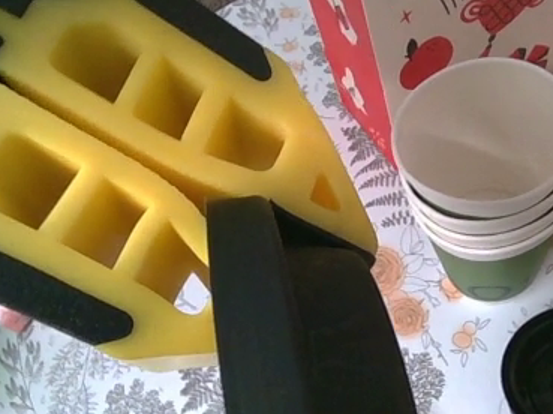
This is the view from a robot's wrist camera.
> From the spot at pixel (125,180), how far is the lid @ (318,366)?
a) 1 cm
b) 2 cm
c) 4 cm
c)
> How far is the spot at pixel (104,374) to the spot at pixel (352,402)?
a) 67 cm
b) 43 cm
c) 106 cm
b)
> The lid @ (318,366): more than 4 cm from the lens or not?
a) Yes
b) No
a)
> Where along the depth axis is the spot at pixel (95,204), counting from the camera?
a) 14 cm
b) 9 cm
b)
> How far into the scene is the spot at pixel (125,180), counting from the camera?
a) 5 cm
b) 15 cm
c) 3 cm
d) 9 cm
d)
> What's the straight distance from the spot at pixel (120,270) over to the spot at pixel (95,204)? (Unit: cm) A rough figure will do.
1 cm
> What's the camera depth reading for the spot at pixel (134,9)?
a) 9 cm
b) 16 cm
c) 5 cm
a)
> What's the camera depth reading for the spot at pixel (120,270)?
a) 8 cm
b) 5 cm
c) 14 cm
a)
